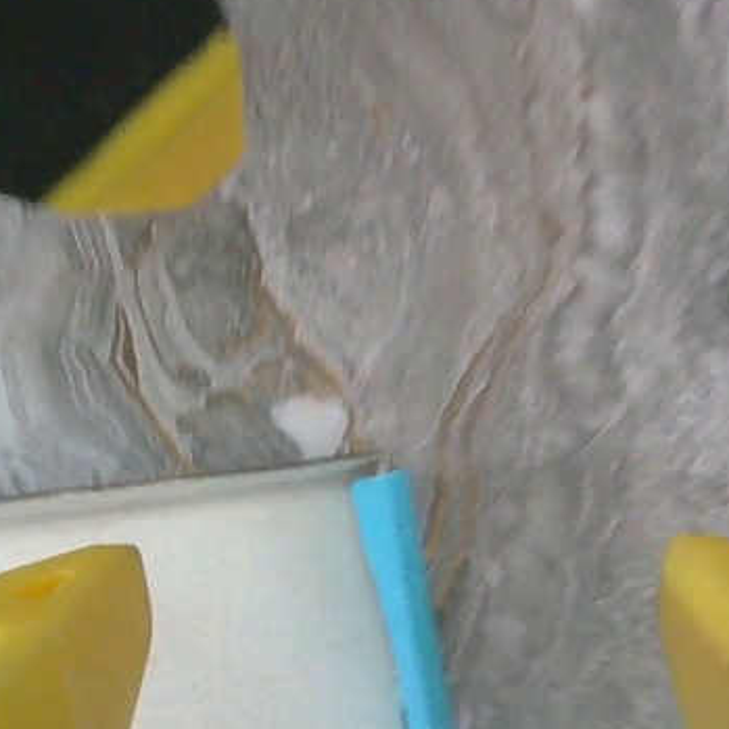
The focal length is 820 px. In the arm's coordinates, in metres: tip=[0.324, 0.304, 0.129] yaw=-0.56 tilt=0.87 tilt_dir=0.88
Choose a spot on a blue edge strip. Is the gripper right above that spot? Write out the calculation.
Blue edge strip: at (408, 646)
Going straight down, the gripper lands at: (333, 606)
Gap right in the image ≈ 0.016 m
Gap up in the image ≈ -0.008 m
Image right, in the arm's axes = (cos(yaw), sin(yaw)) = (cos(-0.56), sin(-0.56)) = (0.847, -0.531)
Image up, in the arm's axes = (-sin(yaw), cos(yaw)) = (0.531, 0.847)
Move = gap right × image right + gap up × image up = 0.016 × (0.847, -0.531) + (-0.008) × (0.531, 0.847) = (0.009, -0.015) m
New position = tip + move = (0.324, 0.304) + (0.009, -0.015) = (0.333, 0.289) m
Length of the move = √(0.009² + (-0.015)²) = 0.017 m
Lined up (within 0.02 m)? 0.017 < 0.02, so yes
